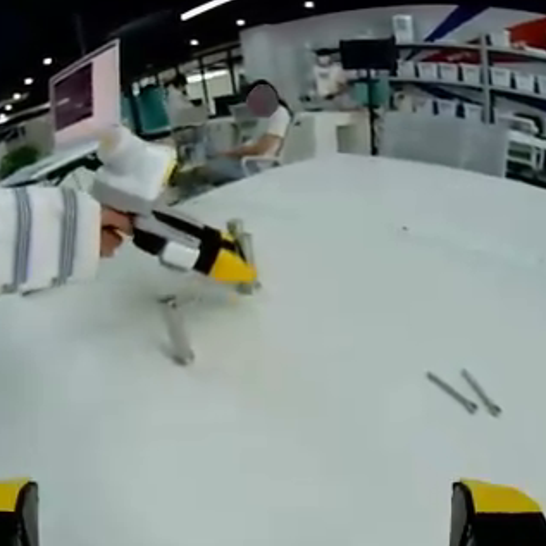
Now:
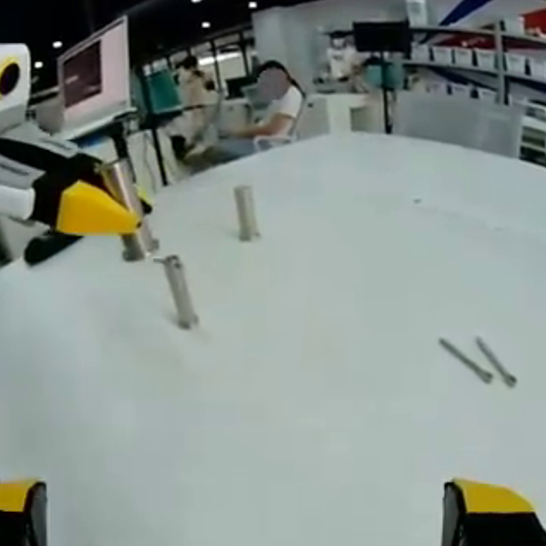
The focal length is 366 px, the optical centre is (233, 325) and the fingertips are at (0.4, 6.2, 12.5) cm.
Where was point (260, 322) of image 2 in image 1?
[255, 359]
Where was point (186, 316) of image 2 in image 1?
[182, 352]
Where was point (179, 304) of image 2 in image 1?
[175, 340]
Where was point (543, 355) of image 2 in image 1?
[529, 380]
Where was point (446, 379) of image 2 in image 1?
[433, 411]
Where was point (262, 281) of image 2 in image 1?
[256, 317]
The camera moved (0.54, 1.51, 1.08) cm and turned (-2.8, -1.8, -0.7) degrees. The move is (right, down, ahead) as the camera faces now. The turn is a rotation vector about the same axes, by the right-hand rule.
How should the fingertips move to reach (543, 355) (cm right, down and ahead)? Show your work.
In image 1: (529, 380)
Lens distortion: too large to triangulate
Estimated depth ≈ 20.5 cm
Right of the camera ≈ 23.7 cm
Down from the camera ≈ 2.3 cm
Offset = (right, down, depth) - fingertips = (23.7, 2.3, 20.5) - (0.4, 6.2, 12.5) = (23.3, -3.9, 8.0) cm
Is that point where the fingertips would close? no
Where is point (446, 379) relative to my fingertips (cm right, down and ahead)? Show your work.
In image 1: (433, 411)
Lens distortion: too large to triangulate
Estimated depth ≈ 21.3 cm
Right of the camera ≈ 14.2 cm
Down from the camera ≈ 3.6 cm
Offset = (right, down, depth) - fingertips = (14.2, 3.6, 21.3) - (0.4, 6.2, 12.5) = (13.8, -2.6, 8.8) cm
Is that point where the fingertips would close? no
